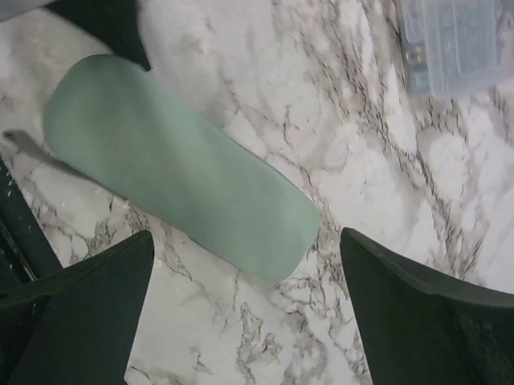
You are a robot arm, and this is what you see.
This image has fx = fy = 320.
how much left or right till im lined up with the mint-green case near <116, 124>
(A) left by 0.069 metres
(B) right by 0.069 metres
A
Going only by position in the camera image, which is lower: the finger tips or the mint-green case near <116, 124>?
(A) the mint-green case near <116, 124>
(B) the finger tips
B
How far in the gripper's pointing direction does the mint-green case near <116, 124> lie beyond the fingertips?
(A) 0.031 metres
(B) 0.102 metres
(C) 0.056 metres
C
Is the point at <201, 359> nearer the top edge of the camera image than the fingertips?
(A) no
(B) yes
A
